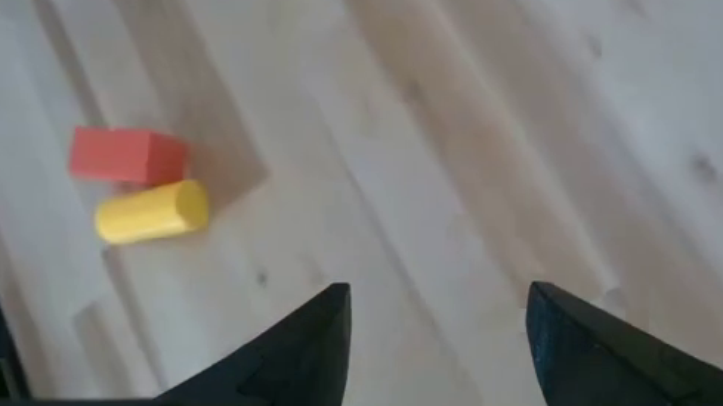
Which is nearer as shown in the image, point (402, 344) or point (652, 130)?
point (652, 130)

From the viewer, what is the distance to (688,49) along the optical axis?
21.2 centimetres

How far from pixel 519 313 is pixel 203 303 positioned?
18.7 centimetres

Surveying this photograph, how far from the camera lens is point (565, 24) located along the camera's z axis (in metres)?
0.234

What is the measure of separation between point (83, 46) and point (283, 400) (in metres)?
0.371

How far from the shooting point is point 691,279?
0.661 feet

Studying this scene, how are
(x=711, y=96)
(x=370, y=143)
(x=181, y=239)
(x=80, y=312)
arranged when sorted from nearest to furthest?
(x=711, y=96) → (x=370, y=143) → (x=181, y=239) → (x=80, y=312)

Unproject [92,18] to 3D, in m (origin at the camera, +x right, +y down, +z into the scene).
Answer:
(-0.189, -0.130, 0.356)

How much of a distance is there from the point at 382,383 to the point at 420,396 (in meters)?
0.022

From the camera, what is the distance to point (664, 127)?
0.212 meters

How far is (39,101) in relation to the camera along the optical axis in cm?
36.7

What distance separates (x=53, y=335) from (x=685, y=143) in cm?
40.1

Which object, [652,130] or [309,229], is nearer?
[652,130]

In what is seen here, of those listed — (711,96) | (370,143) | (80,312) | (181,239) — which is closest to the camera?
(711,96)

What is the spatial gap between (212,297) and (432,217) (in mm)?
144

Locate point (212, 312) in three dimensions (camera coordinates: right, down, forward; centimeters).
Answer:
(-9.0, 6.7, 29.4)

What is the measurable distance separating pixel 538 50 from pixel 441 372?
17.1 centimetres

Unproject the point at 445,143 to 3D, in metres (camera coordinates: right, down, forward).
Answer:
(0.045, -0.031, 0.251)

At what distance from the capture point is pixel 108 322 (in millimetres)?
323

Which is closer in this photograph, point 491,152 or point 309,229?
point 491,152

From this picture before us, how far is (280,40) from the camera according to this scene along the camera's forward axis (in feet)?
0.970

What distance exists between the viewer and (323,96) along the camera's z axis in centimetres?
28.1

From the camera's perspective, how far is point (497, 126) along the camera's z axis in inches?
9.51
